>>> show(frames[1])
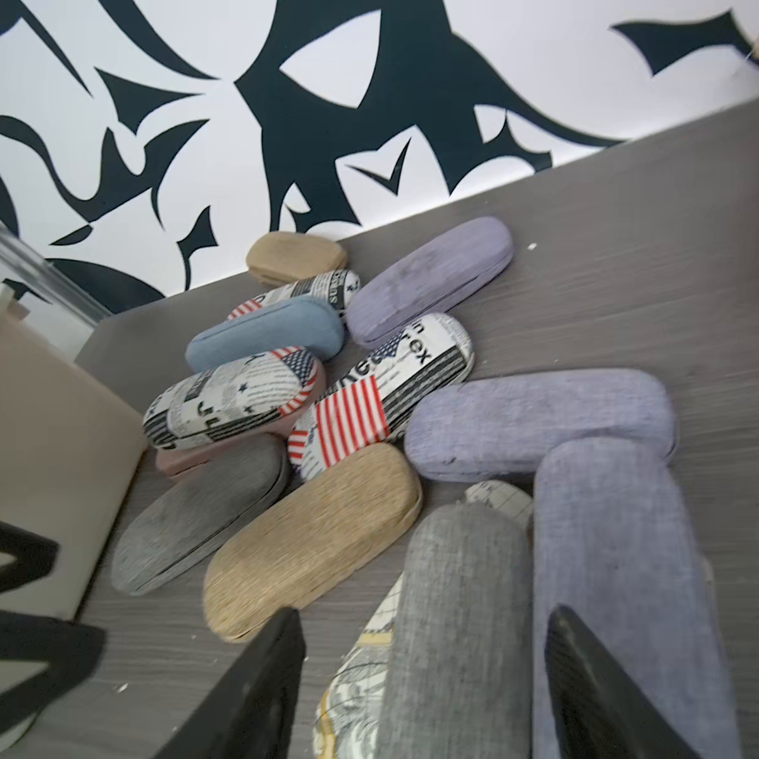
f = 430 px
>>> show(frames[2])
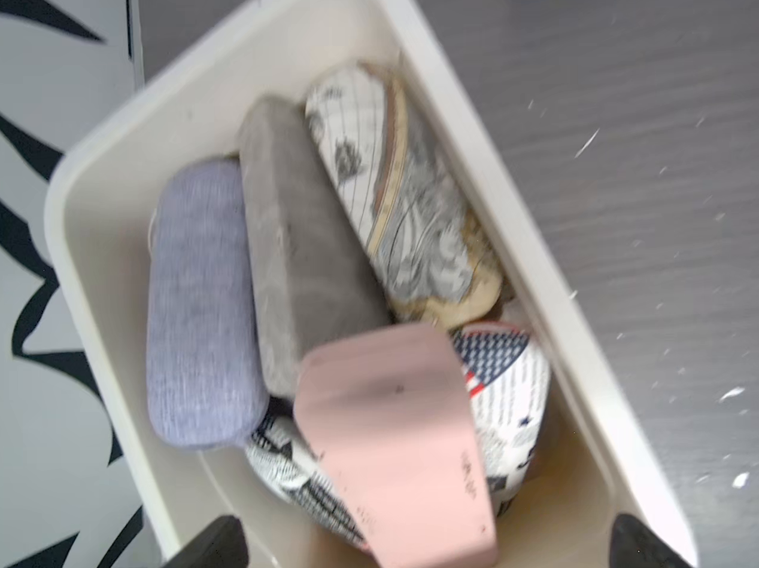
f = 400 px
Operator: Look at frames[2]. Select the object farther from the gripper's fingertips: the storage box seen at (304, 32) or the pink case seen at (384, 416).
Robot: the storage box
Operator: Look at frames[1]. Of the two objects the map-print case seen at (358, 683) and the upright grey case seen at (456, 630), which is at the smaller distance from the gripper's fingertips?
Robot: the upright grey case
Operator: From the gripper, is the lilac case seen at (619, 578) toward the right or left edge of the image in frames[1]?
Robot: right
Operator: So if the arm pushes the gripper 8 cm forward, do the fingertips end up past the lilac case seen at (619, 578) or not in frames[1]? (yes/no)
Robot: yes
